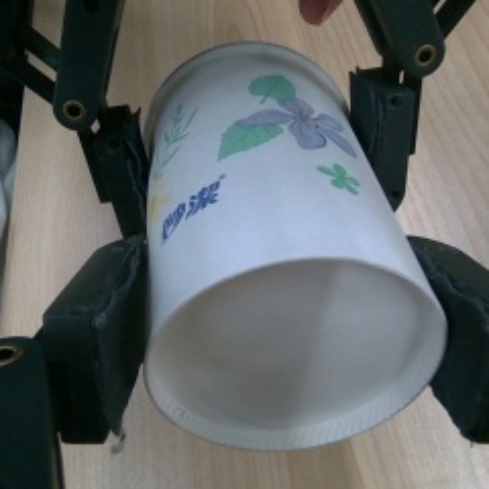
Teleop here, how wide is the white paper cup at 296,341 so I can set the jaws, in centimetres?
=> 4.4cm.
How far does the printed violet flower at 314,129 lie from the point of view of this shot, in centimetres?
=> 8.3cm.
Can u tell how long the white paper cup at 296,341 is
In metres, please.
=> 0.085m.
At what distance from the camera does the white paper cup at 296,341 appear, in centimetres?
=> 7.0cm.
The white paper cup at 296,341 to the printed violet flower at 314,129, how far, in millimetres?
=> 39mm.
